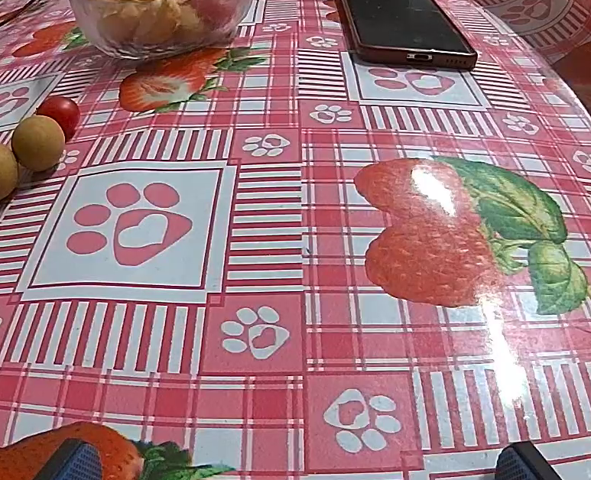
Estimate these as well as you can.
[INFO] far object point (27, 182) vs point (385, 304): Point (27, 182)
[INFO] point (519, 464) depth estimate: 8.8 centimetres
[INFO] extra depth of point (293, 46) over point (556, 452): 17.1 centimetres
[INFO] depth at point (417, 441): 10.8 centimetres
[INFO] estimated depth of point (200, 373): 12.2 centimetres
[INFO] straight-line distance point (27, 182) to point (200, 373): 13.2 centimetres
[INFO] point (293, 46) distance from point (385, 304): 19.6 centimetres
